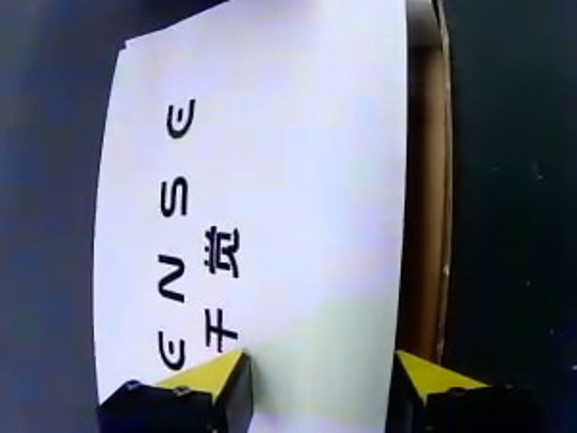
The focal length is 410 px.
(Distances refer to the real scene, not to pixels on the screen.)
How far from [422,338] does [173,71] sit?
5.13 inches

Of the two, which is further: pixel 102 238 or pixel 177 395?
pixel 102 238

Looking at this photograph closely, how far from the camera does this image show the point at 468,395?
75 mm

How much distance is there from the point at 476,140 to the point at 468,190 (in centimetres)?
1.9

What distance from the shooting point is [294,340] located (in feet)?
0.330

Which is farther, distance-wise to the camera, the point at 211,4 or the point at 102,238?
the point at 211,4

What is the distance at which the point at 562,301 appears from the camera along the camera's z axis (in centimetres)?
11.8

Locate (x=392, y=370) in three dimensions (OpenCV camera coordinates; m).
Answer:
(0.024, 0.037, 0.088)

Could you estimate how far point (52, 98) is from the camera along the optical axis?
0.873 ft

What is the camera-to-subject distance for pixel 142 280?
13.9cm

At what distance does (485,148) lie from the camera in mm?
134

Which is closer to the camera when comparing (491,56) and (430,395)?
(430,395)

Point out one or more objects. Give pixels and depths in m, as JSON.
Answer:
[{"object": "lid", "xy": [261, 200], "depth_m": 0.108}, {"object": "brown strip", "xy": [426, 182], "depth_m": 0.135}]

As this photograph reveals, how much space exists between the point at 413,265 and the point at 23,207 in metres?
0.296

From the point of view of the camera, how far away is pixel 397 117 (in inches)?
3.47

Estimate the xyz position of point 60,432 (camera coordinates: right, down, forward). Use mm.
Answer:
(-187, 173, 255)

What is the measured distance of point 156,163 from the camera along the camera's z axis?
13.6cm

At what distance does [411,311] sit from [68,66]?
11.24 inches
